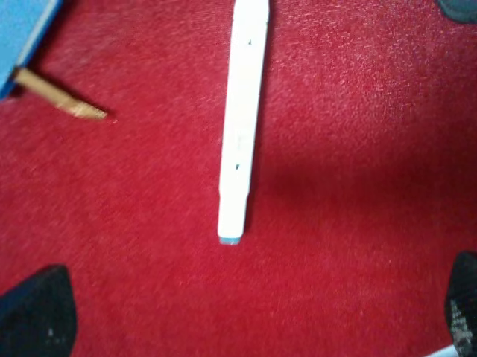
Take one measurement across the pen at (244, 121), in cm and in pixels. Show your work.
Physical size: about 1.7 cm
Edge pixels: (224, 119), (256, 123)
Apparent size = sqrt((256 - 224)^2 + (123 - 119)^2) = 32 px
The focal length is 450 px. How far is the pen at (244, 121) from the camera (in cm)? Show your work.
Distance = focal length * physical size / apparent size = 450 * 1.7 / 32 = 23.9 cm
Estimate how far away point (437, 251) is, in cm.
26.8
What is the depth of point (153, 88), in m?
0.230
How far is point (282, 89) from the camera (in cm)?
23.4
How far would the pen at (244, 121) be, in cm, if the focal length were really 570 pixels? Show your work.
Distance = focal length * physical size / apparent size = 570 * 1.7 / 32 = 30.3 cm
